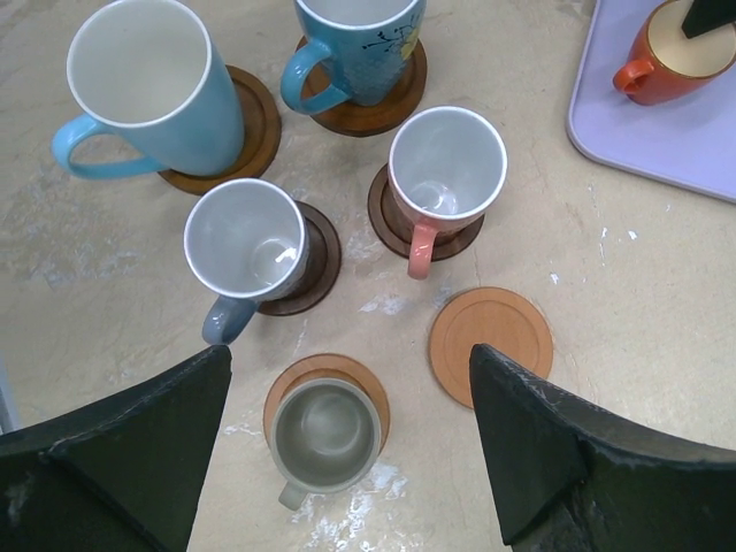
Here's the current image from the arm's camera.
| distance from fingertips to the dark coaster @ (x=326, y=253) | 8 inches. |
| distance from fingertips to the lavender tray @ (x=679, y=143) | 14 inches. |
